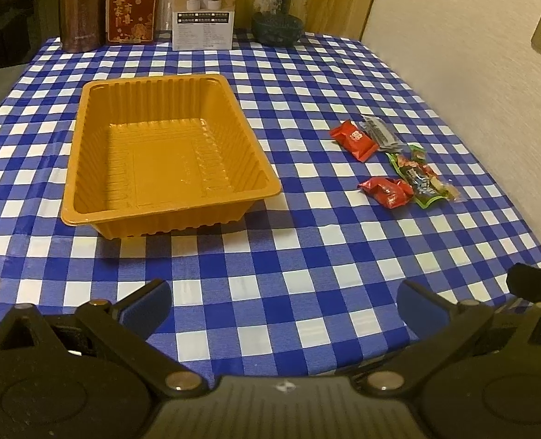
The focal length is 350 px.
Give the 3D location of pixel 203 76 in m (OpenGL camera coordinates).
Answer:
(-0.103, 0.214, -0.482)

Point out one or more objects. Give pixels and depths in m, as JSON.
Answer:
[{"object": "empty orange tray", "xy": [81, 165], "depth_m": 0.326}]

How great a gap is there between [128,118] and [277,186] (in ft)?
0.921

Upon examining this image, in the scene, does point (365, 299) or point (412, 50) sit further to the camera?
point (412, 50)

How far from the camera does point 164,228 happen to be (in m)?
0.346

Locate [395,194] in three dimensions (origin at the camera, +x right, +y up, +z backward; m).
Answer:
(0.156, 0.031, -0.413)

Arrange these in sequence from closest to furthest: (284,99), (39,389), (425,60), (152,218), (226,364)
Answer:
1. (39,389)
2. (226,364)
3. (152,218)
4. (284,99)
5. (425,60)

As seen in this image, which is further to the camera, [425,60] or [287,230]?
[425,60]

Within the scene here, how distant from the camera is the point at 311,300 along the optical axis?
33.0cm

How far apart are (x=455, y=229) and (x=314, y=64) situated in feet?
1.563

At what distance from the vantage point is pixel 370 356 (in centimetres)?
29.7

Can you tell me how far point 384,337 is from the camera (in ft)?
1.023

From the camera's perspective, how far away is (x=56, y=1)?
745 millimetres

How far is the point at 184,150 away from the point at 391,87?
49.8 centimetres

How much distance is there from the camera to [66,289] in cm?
28.9

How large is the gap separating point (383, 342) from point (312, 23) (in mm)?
825

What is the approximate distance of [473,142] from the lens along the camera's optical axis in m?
0.567

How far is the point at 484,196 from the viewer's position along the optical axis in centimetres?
48.8
